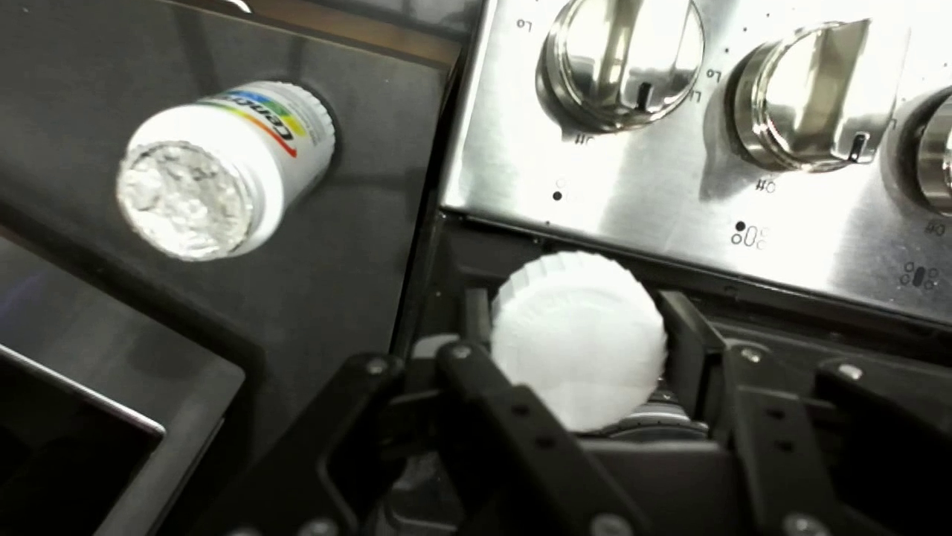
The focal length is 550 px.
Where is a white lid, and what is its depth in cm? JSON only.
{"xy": [581, 353], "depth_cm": 15.9}
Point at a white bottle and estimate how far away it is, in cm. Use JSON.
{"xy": [230, 168], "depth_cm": 17.1}
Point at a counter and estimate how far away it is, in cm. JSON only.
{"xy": [353, 253], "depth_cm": 29.3}
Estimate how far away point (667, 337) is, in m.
0.158
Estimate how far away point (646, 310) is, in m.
0.156
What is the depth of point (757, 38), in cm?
19.6
